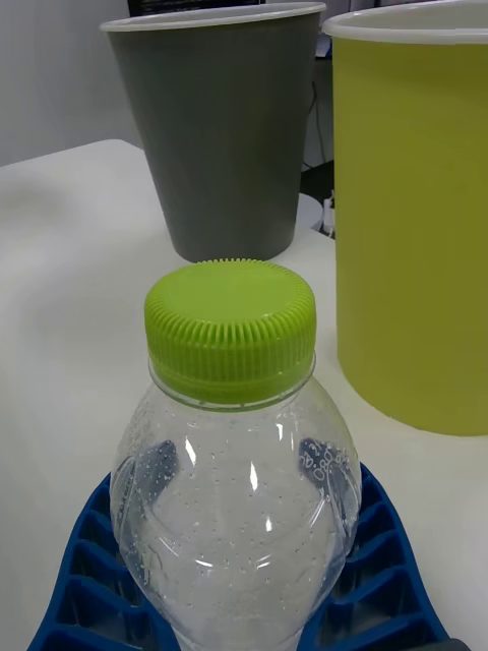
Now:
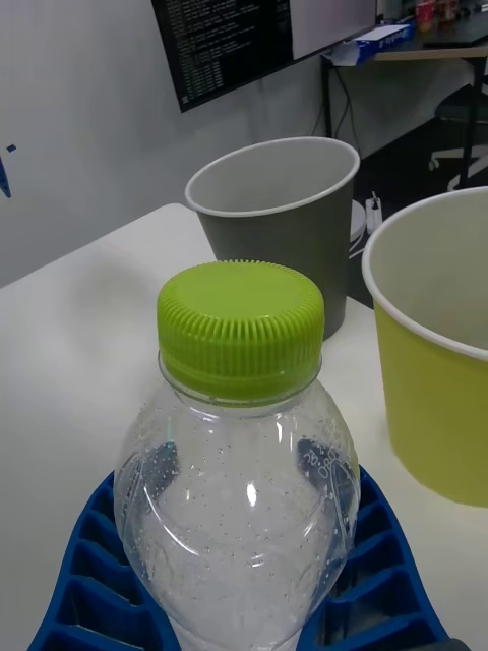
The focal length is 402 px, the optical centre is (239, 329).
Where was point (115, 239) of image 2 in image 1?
[38, 164]
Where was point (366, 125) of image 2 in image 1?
[330, 129]
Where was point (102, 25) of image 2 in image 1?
out of view
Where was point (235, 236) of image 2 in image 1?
[159, 69]
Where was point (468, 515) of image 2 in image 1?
[437, 445]
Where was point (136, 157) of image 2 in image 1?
[87, 113]
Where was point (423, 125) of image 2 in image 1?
hidden
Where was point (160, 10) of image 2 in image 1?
out of view
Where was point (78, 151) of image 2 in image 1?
[19, 92]
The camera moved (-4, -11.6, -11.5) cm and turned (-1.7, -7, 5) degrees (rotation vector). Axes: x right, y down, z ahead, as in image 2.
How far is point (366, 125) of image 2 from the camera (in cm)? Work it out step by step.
Match in image 1: (330, 129)
Lens distortion: small
With the camera's turn undone = (330, 129) rotated by (1.7, 7, -5) degrees = (366, 97)
Parallax in y = 97 - 125 = -28 px
Pixels from centre = 97 - 329 = -232 px
Depth = (focal length * move down - pixels from centre * move ahead) / parallax = (402 * (-11.6) - (-232) * (-11.5)) / (-28) = (-4663.2 - 2668) / (-28) = -7331.2 / (-28) = 261.8 cm
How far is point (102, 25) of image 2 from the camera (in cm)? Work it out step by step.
Match in image 1: out of view, so can't triangulate
Estimated depth ~ 150.7 cm
